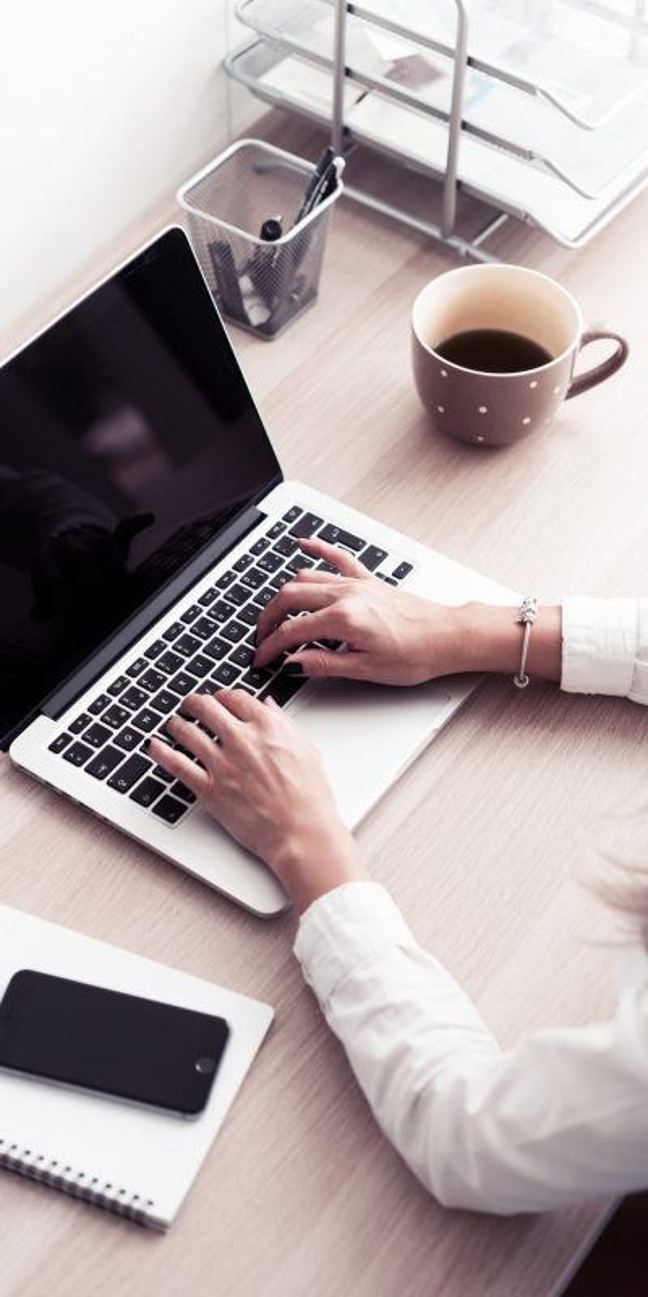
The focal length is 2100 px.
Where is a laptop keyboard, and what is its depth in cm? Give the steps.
Position in the image: (201, 663)
Endpoints: (91, 777), (337, 527)
Apparent size = √((337 - 91)² + (777 - 527)²) = 351 px
Physical size ≈ 20.7 cm
Depth = focal length · physical size / apparent size = 2100 · 20.7 / 351 = 123.8 cm
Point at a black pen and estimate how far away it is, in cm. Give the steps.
Position in the image: (316, 182)
Endpoints: (295, 224), (331, 148)
Apparent size = √((331 - 295)² + (224 - 148)²) = 84 px
Physical size ≈ 5.5 cm
Depth = focal length · physical size / apparent size = 2100 · 5.5 / 84 = 137.5 cm
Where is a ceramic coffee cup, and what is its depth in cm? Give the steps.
Position in the image: (501, 352)
Endpoints: (413, 355), (627, 347)
Apparent size = √((627 - 413)² + (355 - 347)²) = 214 px
Physical size ≈ 13.8 cm
Depth = focal length · physical size / apparent size = 2100 · 13.8 / 214 = 135.4 cm
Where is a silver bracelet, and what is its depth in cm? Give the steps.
Position in the image: (527, 623)
Endpoints: (520, 688), (530, 595)
Apparent size = √((530 - 520)² + (688 - 595)²) = 94 px
Physical size ≈ 5.5 cm
Depth = focal length · physical size / apparent size = 2100 · 5.5 / 94 = 122.9 cm
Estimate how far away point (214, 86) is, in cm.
152.3
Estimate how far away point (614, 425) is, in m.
1.388
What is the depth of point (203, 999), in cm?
113.0
